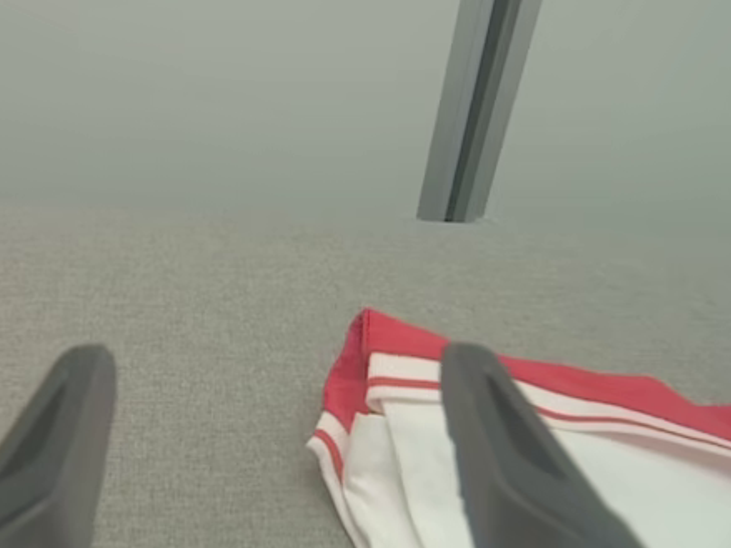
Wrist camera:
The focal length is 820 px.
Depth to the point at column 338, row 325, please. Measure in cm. 34.1 centimetres
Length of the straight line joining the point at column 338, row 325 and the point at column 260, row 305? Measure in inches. 1.4 inches
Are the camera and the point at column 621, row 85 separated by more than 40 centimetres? Yes
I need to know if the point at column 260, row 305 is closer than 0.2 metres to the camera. No
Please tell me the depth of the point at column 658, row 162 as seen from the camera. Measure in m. 0.810 metres
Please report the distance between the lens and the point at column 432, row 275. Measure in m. 0.399 metres
